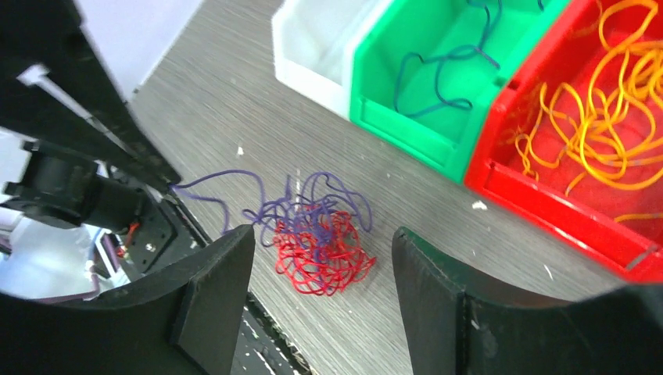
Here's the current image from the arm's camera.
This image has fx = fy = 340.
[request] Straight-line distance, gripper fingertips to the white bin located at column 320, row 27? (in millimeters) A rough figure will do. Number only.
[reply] 302
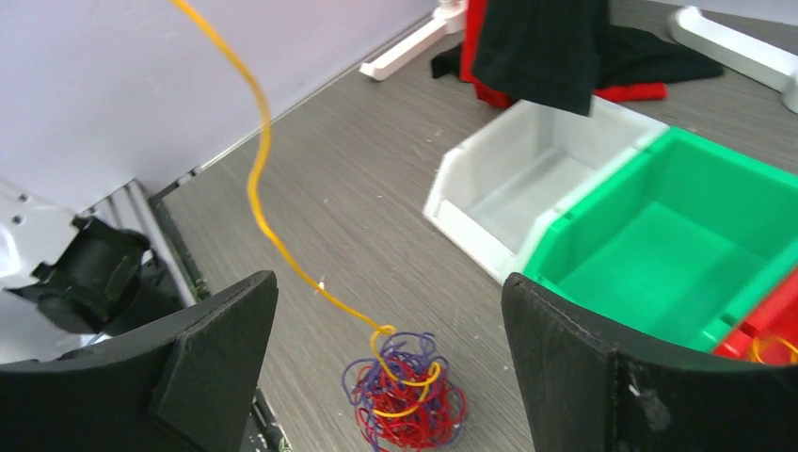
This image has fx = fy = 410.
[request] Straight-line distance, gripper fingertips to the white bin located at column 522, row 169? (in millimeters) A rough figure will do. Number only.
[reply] 337
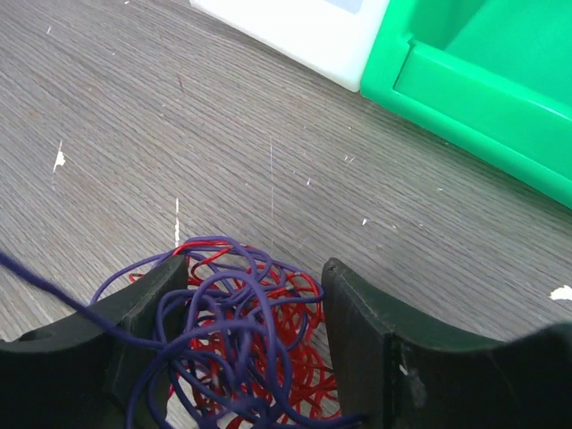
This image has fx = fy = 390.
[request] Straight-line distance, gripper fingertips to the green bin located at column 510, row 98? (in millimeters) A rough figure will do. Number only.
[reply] 111
